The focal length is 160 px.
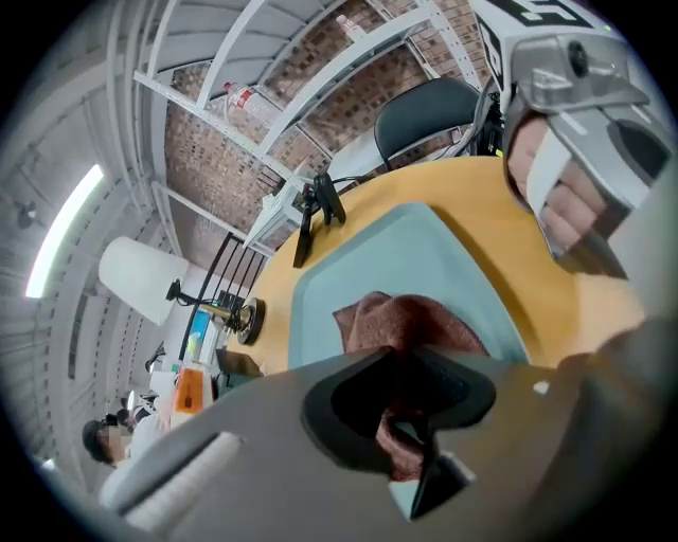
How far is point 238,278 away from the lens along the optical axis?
9.092 ft

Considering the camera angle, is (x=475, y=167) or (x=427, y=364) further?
(x=475, y=167)

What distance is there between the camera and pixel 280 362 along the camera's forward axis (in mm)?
239

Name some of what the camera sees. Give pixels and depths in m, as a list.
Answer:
- cloth (413,324): 0.112 m
- tray (424,249): 0.157 m

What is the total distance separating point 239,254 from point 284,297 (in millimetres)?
2944

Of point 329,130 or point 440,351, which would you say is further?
point 329,130

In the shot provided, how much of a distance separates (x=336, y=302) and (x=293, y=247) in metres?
0.252

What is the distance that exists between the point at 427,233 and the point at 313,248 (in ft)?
0.753

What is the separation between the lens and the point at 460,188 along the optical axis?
0.153 m

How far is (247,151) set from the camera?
125.6cm

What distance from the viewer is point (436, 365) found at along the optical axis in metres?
0.068

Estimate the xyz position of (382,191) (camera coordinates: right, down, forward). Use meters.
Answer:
(0.068, -0.132, 0.254)

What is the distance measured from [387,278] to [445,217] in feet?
0.311

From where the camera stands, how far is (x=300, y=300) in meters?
0.265

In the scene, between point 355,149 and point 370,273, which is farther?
point 355,149

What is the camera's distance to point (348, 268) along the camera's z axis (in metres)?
0.223

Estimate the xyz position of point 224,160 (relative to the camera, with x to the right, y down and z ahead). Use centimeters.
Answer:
(-131.2, -119.4, 132.9)

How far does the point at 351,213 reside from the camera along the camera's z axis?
29.0cm
